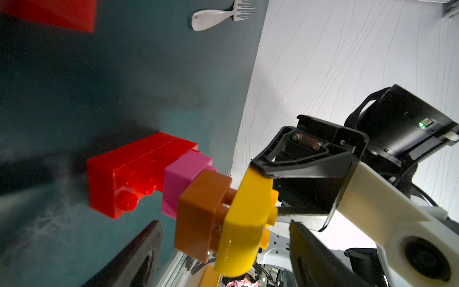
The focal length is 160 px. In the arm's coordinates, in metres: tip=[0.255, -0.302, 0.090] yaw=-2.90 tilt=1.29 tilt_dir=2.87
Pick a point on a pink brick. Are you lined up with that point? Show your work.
Pink brick: at (185, 168)
Where the gripper would land if lowered vertically: (166, 205)
Error right in the image ≈ 0.021 m
Error up in the image ≈ 0.013 m
Image right, in the arm's axes = (cos(yaw), sin(yaw)) = (cos(-2.90), sin(-2.90)) = (-0.971, -0.239)
Image up, in the arm's axes = (-sin(yaw), cos(yaw)) = (0.239, -0.971)
Move = error right * image right + error up * image up = 0.021 * (-0.971, -0.239) + 0.013 * (0.239, -0.971) = (-0.017, -0.018) m
Goal = tip + move = (0.255, -0.302) + (-0.017, -0.018) = (0.238, -0.320) m
Distance to move = sqrt((-0.017)^2 + (-0.018)^2) = 0.025 m
Lined up (within 0.02 m)? 0.025 >= 0.02, so no
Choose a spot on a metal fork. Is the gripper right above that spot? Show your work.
Metal fork: at (204, 19)
Where the gripper would land if lowered vertically: (166, 205)
Error right in the image ≈ 0.161 m
Error up in the image ≈ 0.036 m
Image right, in the arm's axes = (cos(yaw), sin(yaw)) = (cos(-2.90), sin(-2.90)) = (-0.971, -0.239)
Image up, in the arm's axes = (-sin(yaw), cos(yaw)) = (0.239, -0.971)
Move = error right * image right + error up * image up = 0.161 * (-0.971, -0.239) + 0.036 * (0.239, -0.971) = (-0.148, -0.073) m
Goal = tip + move = (0.255, -0.302) + (-0.148, -0.073) = (0.107, -0.375) m
Distance to move = sqrt((-0.148)^2 + (-0.073)^2) = 0.165 m
Lined up (within 0.02 m)? 0.165 >= 0.02, so no
